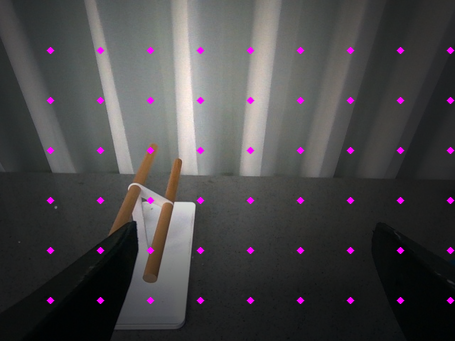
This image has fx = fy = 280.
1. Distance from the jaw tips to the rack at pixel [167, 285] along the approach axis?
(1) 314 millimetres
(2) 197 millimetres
2
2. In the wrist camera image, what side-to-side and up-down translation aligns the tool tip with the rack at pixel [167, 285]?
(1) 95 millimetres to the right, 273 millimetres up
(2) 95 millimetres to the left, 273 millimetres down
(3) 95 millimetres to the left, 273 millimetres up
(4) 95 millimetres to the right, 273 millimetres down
2
